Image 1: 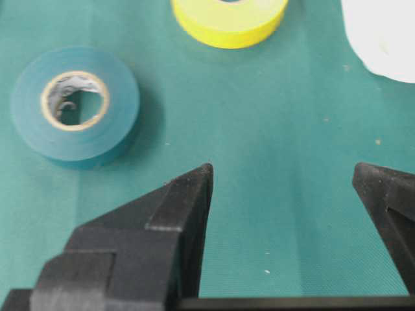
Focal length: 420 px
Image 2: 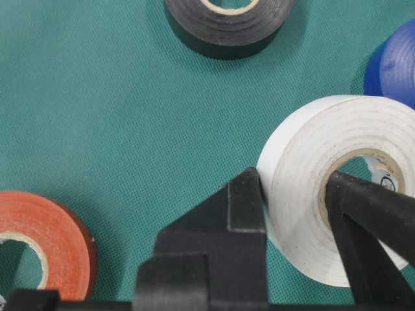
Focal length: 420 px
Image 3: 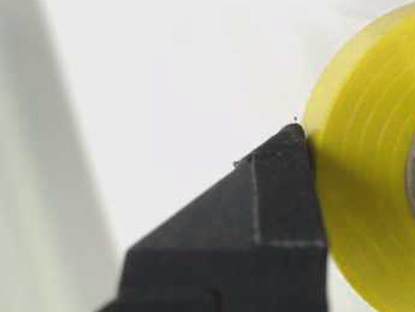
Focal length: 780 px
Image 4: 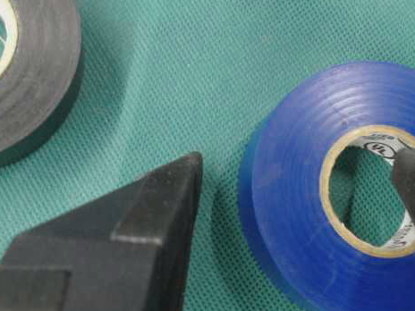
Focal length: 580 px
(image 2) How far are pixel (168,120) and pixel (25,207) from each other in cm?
8.2

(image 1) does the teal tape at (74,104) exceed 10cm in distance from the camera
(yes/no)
Yes.

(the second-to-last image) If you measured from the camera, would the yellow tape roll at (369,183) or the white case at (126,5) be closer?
yellow tape roll

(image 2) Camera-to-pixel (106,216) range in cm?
21.4

